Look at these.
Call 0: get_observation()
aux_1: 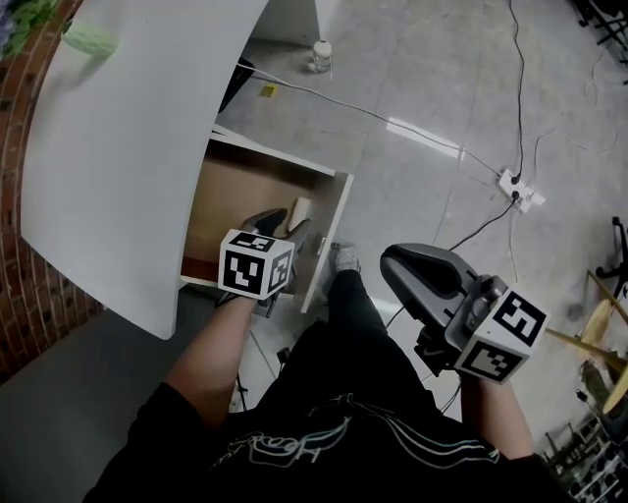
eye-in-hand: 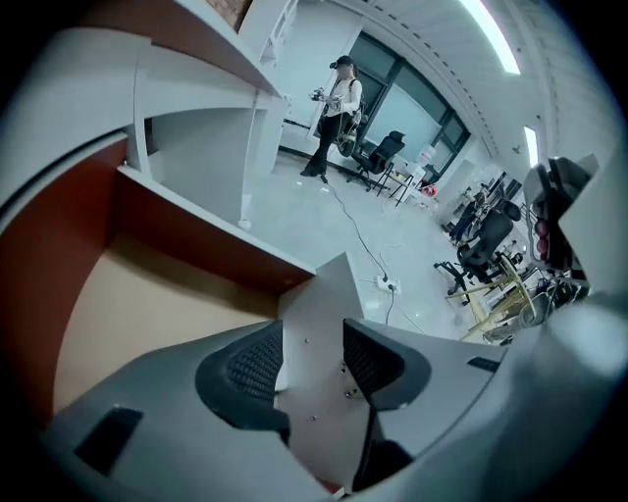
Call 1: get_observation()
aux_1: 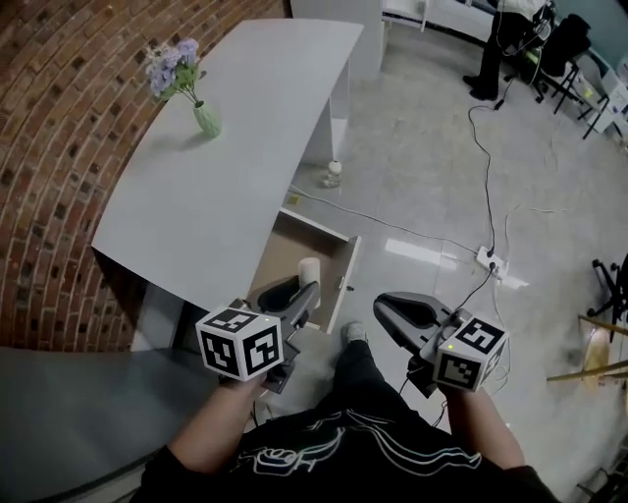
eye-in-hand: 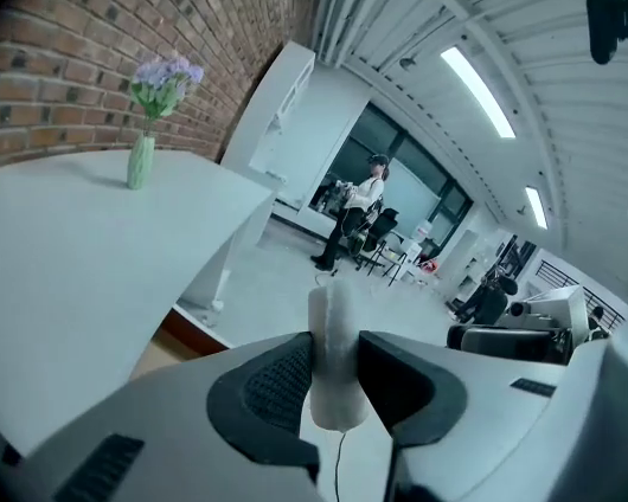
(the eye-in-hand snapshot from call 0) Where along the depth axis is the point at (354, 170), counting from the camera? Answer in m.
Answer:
2.88 m
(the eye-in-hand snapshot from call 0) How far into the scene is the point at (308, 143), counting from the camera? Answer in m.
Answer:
2.47 m
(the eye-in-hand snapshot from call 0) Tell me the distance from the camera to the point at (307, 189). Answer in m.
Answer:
1.68 m
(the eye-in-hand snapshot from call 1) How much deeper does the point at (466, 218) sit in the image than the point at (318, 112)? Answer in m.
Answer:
1.23 m
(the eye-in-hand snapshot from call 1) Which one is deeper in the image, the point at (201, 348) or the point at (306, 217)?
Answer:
the point at (306, 217)
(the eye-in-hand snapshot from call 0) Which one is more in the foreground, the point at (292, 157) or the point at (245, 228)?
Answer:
the point at (245, 228)
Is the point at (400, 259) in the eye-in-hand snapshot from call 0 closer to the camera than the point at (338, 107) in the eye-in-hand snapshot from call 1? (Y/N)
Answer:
Y
